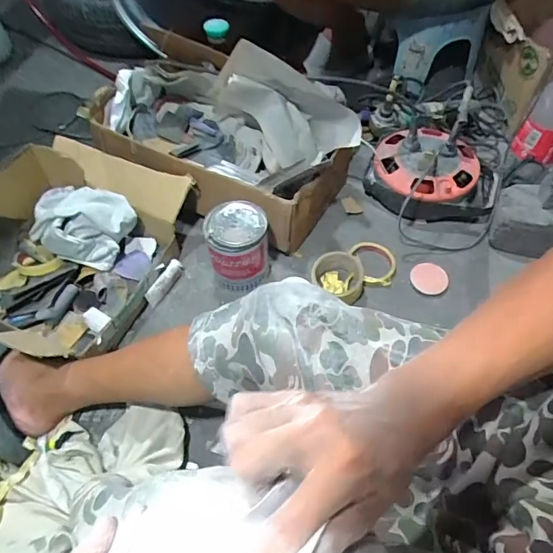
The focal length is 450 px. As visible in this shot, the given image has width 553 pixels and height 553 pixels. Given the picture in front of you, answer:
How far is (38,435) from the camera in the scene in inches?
25.78

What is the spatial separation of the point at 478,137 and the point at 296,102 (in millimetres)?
472

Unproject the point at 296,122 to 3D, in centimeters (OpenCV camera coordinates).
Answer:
(3.9, -29.4, 85.6)

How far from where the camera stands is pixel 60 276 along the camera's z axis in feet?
2.535

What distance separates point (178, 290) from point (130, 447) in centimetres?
29.4

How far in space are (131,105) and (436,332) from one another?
2.557 feet

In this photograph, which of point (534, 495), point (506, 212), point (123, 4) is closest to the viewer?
point (534, 495)

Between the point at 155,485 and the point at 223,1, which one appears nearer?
the point at 155,485

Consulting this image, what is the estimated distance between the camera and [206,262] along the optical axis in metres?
0.851

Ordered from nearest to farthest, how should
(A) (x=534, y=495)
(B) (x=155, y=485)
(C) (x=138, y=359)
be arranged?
1. (B) (x=155, y=485)
2. (A) (x=534, y=495)
3. (C) (x=138, y=359)

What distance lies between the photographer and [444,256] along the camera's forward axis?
85.7 cm

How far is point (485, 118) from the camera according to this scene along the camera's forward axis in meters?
1.054

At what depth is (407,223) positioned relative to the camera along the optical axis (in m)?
0.910

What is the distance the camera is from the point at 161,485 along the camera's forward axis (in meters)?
0.267

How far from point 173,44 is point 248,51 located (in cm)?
26.4

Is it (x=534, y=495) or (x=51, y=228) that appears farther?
(x=51, y=228)

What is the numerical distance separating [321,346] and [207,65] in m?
0.673

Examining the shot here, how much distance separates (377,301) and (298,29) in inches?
23.37

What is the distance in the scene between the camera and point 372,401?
29.1 cm

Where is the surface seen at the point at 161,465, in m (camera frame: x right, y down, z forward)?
(-0.155, 0.256, 0.610)

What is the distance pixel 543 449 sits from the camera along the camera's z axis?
36.2cm

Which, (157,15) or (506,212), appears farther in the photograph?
(157,15)

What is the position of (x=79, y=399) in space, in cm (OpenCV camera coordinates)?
(-28.4, 17.7, 64.7)
